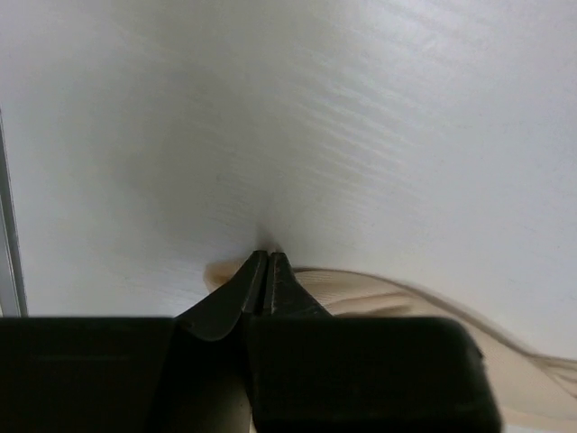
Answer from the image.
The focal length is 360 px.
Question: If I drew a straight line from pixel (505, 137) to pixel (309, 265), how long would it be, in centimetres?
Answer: 8.6

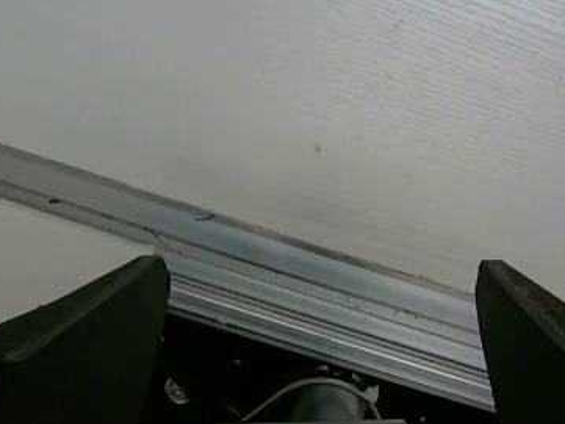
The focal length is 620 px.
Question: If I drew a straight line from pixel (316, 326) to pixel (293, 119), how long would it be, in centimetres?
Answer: 10.6

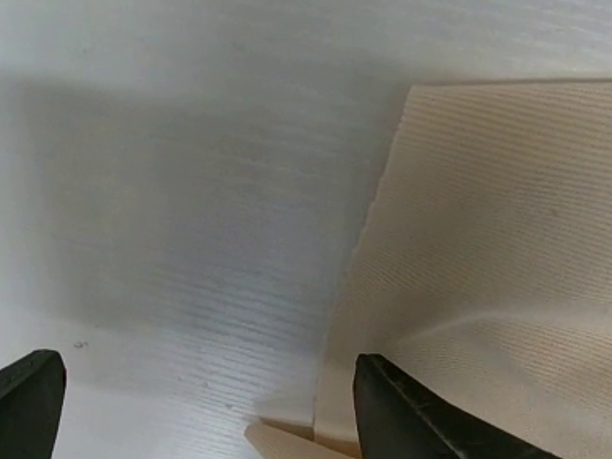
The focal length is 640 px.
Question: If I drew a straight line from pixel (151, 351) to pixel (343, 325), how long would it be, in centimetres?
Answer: 5.6

